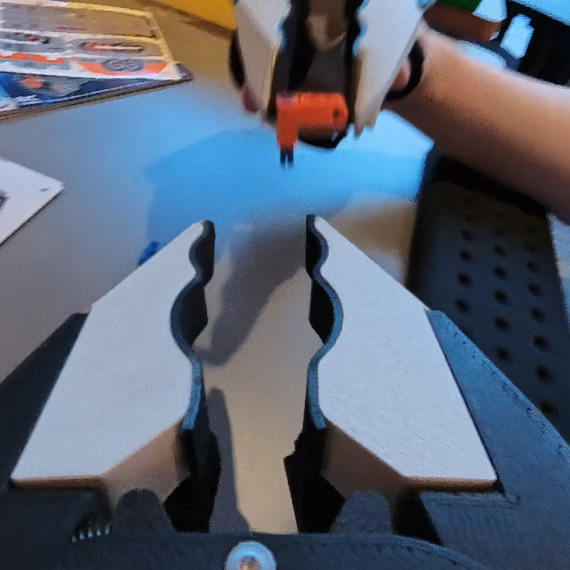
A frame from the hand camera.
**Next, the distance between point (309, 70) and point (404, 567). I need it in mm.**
About 229 mm, straight-line.

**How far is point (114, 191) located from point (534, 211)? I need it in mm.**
Approximately 304 mm.

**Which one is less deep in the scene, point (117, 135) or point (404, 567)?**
Point (404, 567) is nearer the lens.

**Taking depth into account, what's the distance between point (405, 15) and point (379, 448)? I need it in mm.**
It comes to 159 mm.

